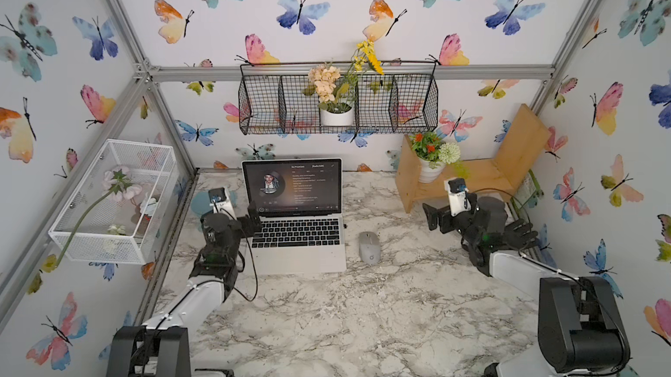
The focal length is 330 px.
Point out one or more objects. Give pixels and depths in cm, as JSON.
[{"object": "green artificial plant with flowers", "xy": [427, 147], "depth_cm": 97.4}, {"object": "pink artificial flower with stem", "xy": [117, 182], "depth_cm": 72.9}, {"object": "white ribbed flower pot", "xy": [427, 172], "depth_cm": 105.0}, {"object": "white pot with beige flowers", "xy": [335, 104], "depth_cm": 90.7}]
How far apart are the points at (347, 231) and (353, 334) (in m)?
0.325
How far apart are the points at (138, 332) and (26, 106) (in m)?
0.516
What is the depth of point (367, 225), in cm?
108.6
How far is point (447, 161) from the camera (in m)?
0.979
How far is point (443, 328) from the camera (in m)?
0.870
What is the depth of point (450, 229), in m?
0.850
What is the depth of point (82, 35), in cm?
74.9
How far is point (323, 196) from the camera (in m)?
1.054
